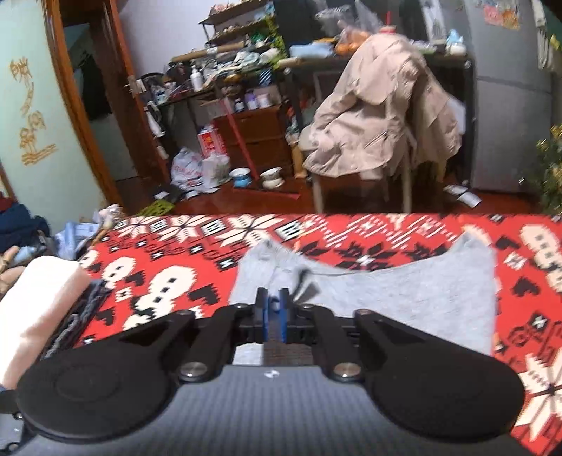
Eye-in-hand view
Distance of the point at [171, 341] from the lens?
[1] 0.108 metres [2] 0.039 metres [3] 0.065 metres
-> 3
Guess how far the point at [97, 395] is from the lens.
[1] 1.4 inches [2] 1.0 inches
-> 1
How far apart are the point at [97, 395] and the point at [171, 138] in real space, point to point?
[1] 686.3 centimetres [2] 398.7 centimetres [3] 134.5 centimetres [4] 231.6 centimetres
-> 4
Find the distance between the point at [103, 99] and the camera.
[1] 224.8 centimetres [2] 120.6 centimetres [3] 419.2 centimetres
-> 1
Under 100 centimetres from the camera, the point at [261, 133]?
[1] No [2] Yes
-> 1
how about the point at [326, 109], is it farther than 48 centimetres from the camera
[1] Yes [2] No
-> 1
